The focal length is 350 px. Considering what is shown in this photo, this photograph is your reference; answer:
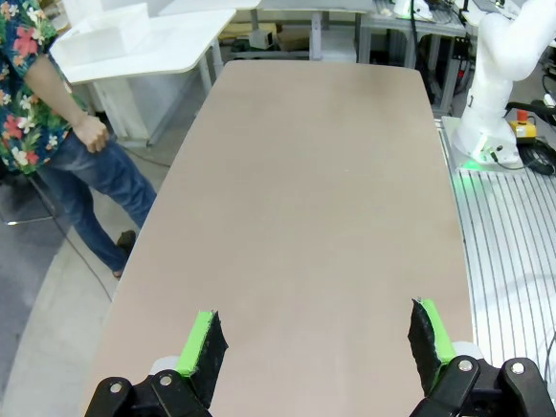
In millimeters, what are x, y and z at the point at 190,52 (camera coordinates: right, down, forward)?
(-322, -577, 1165)

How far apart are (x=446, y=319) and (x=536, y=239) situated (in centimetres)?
46.4

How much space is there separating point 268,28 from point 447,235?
2.932m

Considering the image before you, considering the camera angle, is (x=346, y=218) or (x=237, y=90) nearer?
(x=346, y=218)

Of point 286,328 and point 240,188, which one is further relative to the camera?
point 240,188

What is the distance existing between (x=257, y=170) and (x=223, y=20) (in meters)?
1.020

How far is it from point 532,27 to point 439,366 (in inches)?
33.07

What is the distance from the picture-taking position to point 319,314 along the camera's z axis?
1.675ft

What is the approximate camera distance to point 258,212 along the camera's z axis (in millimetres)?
644

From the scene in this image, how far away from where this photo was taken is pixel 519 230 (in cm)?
73.1

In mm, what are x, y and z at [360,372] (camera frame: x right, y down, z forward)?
(116, 233, 446)

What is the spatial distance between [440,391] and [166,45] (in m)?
1.454

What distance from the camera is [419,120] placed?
79.5 cm

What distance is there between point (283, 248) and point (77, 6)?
1781 millimetres

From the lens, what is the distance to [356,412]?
1.343 feet

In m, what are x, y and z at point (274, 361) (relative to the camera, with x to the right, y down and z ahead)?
(-0.006, 0.220, 0.469)

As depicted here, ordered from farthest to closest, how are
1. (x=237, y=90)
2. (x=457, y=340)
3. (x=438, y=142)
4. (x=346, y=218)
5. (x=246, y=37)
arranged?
(x=246, y=37)
(x=237, y=90)
(x=438, y=142)
(x=346, y=218)
(x=457, y=340)

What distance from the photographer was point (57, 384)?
122.7 centimetres

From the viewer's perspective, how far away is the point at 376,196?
0.650 metres

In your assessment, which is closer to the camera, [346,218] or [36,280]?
[346,218]

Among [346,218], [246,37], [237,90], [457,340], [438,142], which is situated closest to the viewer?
[457,340]

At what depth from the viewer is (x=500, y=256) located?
0.691 metres

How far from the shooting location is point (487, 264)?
26.82 inches
